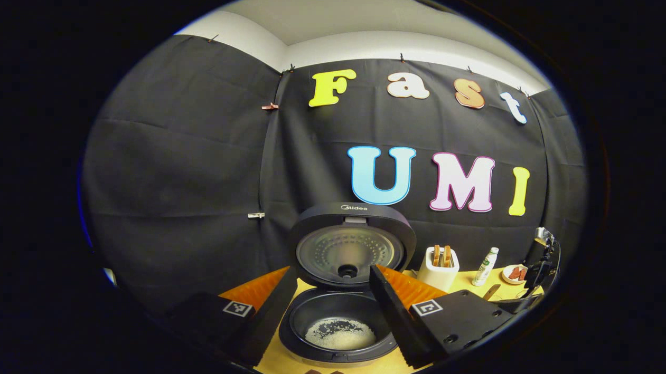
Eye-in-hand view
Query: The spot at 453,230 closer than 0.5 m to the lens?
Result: no
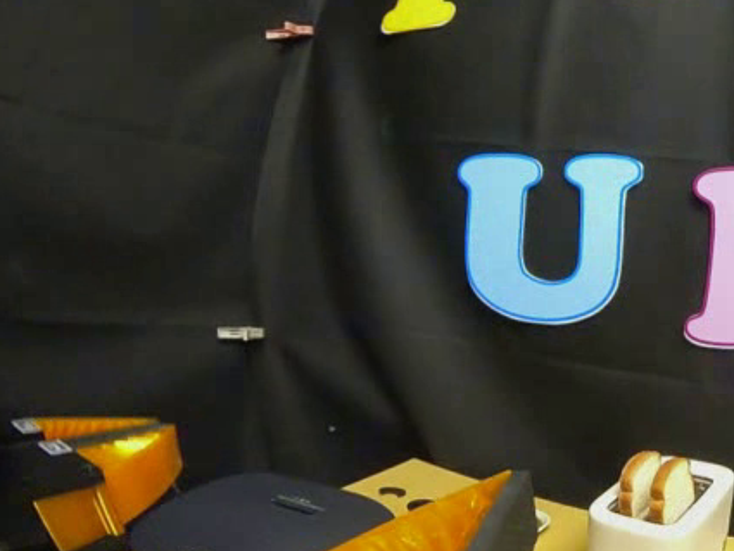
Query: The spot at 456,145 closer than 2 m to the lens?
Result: yes
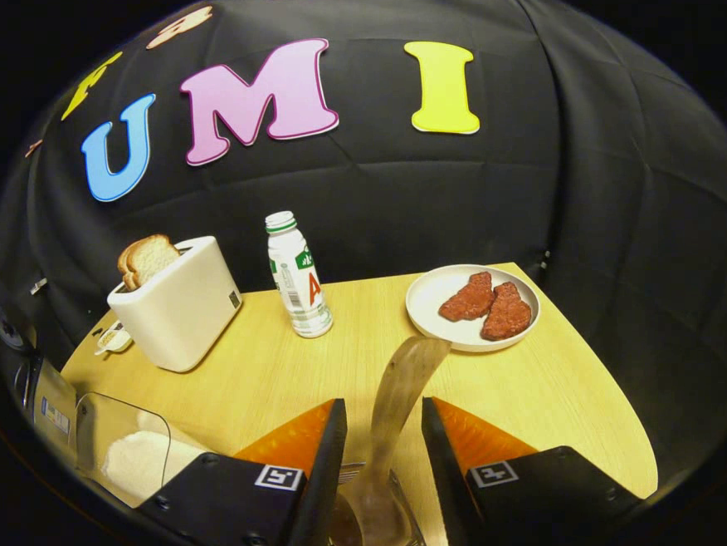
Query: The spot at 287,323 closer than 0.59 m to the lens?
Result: yes
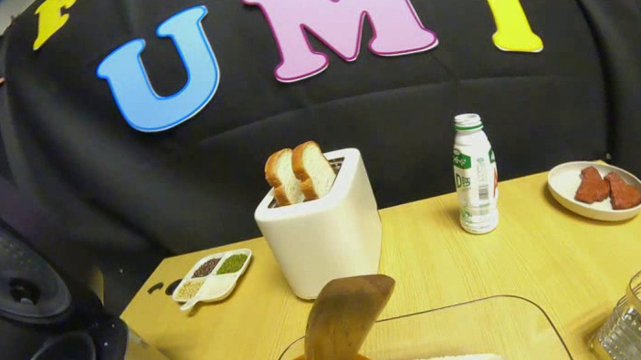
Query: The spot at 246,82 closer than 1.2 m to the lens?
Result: yes
